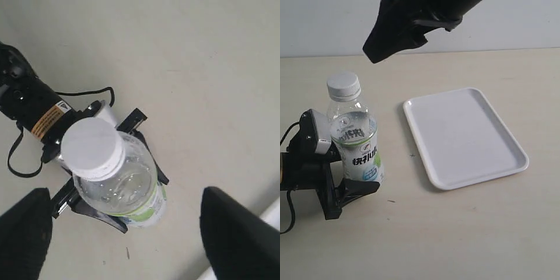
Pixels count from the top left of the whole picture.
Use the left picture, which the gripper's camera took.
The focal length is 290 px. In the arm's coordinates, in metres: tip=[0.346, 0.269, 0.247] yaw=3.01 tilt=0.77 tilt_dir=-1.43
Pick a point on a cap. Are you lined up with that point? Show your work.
Cap: pixel (92, 146)
Where the gripper would land if lowered straight down: (174, 232)
Offset right in the image ~ -0.032 m
Offset up in the image ~ 0.043 m
Image right, in the arm's axes = (cos(yaw), sin(yaw)) = (cos(3.01), sin(3.01)) = (-0.991, 0.131)
Image up, in the arm's axes = (-sin(yaw), cos(yaw)) = (-0.131, -0.991)
Move = offset right * image right + offset up * image up = -0.032 * (-0.991, 0.131) + 0.043 * (-0.131, -0.991) = (0.026, -0.047) m
Target = tip + move = (0.346, 0.269) + (0.026, -0.047) = (0.372, 0.222) m
Distance to move = sqrt(0.026**2 + (-0.047)**2) = 0.054 m
Lined up (within 0.02 m)? 0.054 >= 0.02, so no
